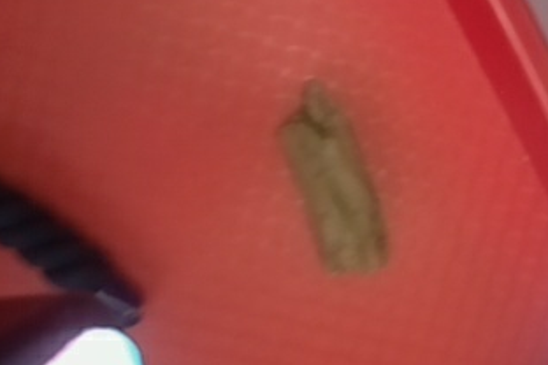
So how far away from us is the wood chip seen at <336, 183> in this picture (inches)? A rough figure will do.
7
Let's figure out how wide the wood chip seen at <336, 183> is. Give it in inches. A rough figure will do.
1
